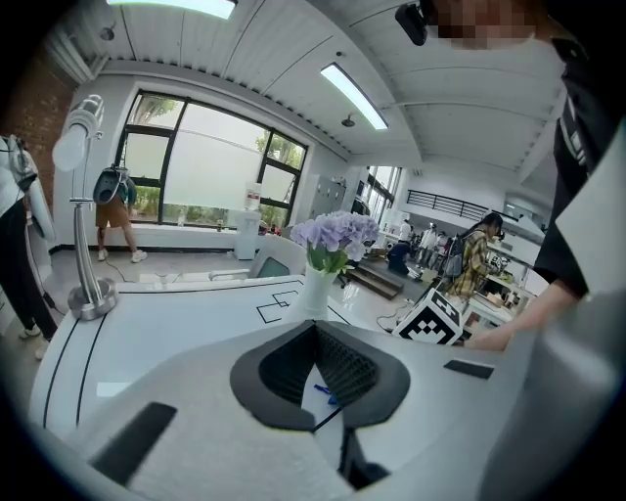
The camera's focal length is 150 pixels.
**What distance is the spot at pixel x=289, y=127 from the camera at?
[A] 14 feet [B] 8 feet**
B

**Judge whether the spot at pixel x=312, y=166 lies more than 5 feet away from the camera.
[A] Yes [B] No**
A

**Is the spot at pixel x=358, y=148 farther from the camera than the spot at pixel x=372, y=129?
[A] Yes [B] No**
A

**Which one's further back, the spot at pixel x=442, y=320 or the spot at pixel x=406, y=128?
[A] the spot at pixel x=406, y=128 [B] the spot at pixel x=442, y=320**
A

**The spot at pixel x=235, y=282 to the spot at pixel x=442, y=320, how far?
[A] 7 feet [B] 2 feet [C] 4 feet**
B

**Distance of the spot at pixel x=358, y=148 relative to the spot at pixel x=372, y=129?
[A] 5 feet [B] 3 feet**
B

